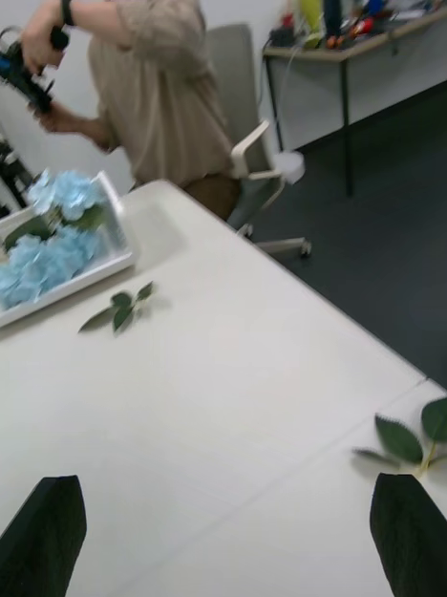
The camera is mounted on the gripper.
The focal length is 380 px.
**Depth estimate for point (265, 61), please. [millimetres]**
Approximately 2308 mm.

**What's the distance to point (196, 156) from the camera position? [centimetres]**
117.7 cm, roughly.

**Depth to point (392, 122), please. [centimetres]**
Looks like 268.4 cm.

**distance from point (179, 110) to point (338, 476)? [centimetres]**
Around 104.0 cm.

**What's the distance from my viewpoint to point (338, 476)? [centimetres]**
It's 36.4 cm away.

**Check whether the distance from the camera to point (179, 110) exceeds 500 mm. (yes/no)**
Yes

